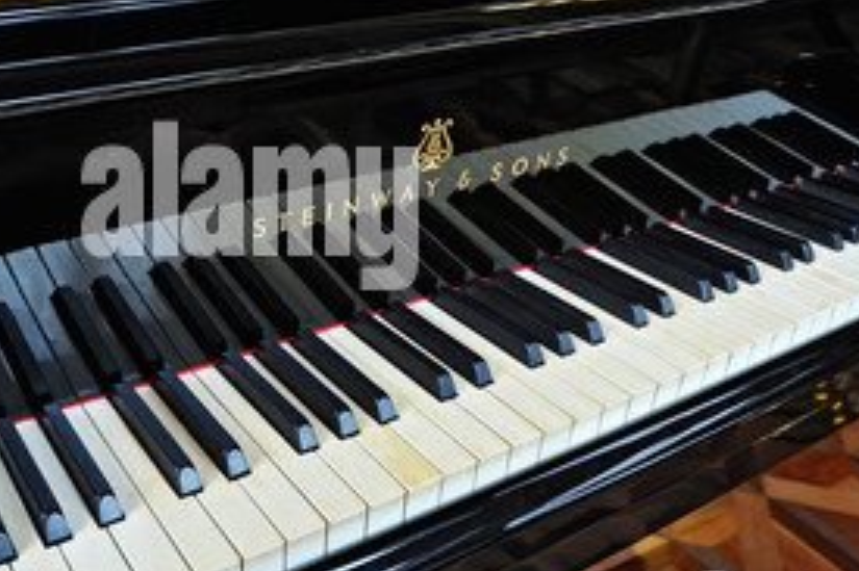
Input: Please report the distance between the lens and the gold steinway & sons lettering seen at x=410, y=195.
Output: 790 millimetres
